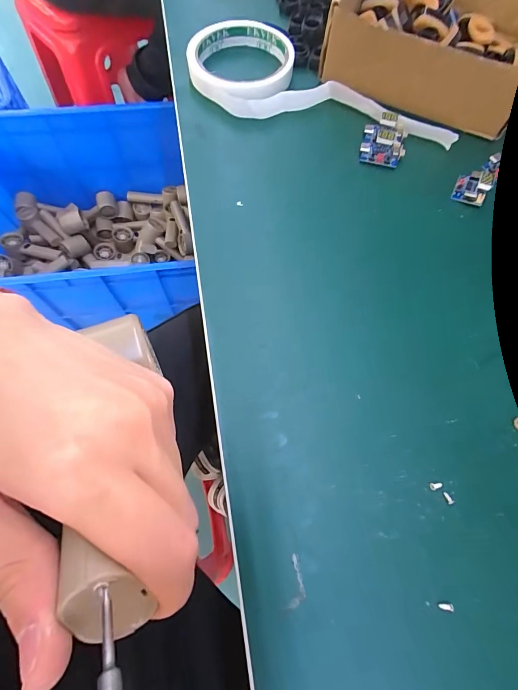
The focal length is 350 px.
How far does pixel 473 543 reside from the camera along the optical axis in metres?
0.179

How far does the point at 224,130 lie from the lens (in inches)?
11.24

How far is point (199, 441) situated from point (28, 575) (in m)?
0.325

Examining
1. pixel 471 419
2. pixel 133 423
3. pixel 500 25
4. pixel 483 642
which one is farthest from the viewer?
pixel 500 25

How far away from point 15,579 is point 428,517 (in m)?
0.181

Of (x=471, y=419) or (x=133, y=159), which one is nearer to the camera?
(x=471, y=419)

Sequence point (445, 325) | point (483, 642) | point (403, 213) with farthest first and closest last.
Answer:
1. point (403, 213)
2. point (445, 325)
3. point (483, 642)

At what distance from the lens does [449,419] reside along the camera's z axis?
204 millimetres

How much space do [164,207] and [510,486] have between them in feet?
3.365

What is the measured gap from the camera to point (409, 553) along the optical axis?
0.177 m

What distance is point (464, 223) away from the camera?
25.8 centimetres

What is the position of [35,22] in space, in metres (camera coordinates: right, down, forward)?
(-0.506, -0.731, 0.788)

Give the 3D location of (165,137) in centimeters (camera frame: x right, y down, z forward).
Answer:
(-23.7, -52.6, 88.2)

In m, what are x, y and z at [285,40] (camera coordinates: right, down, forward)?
(0.023, -0.269, 0.306)

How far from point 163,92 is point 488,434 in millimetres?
1060

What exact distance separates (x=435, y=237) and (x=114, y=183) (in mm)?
973

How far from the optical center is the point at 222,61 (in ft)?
1.084

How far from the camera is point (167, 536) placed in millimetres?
104

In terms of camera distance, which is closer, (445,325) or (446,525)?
(446,525)

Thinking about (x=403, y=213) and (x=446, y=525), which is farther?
(x=403, y=213)

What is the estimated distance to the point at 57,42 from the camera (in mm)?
803

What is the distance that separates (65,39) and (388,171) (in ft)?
3.033

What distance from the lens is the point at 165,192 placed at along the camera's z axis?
39.58 inches
